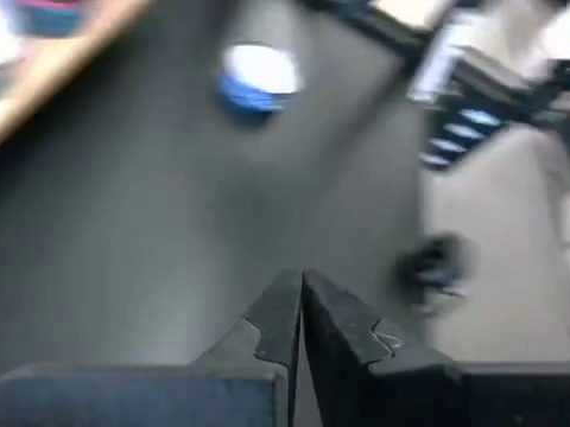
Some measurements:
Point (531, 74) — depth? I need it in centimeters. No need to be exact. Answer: 74cm
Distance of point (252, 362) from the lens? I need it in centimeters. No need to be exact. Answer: 6cm
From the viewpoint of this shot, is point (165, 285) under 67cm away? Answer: Yes
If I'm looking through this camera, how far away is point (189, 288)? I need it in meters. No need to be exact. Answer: 0.31m
